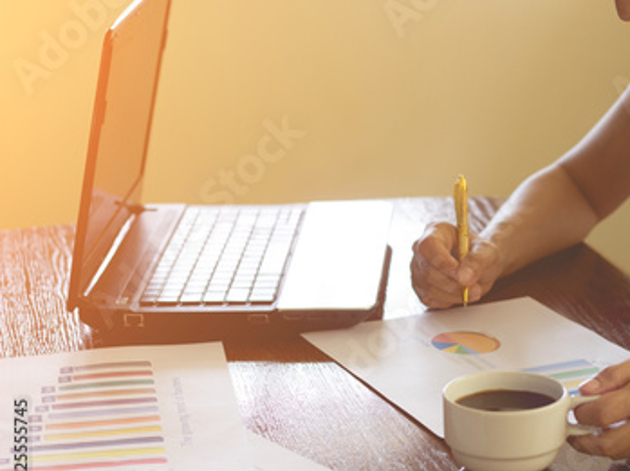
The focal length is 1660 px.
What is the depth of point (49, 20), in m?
2.335
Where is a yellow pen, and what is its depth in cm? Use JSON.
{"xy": [463, 222], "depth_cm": 151.1}
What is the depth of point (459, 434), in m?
1.186
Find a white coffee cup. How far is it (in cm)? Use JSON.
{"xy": [508, 426], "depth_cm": 117.0}
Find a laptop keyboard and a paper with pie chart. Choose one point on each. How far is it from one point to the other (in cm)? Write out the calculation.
Laptop keyboard: at (224, 257), depth ≈ 156.5 cm
Paper with pie chart: at (464, 349), depth ≈ 141.4 cm
Difference in the image plane ≈ 24.0 cm
Depth difference = 156.5 − 141.4 = 15.1 cm
Distance = √(difference in the image plane² + depth difference²) = √(24.0² + 15.1²) = 28.4 cm
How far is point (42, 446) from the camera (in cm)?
123.5
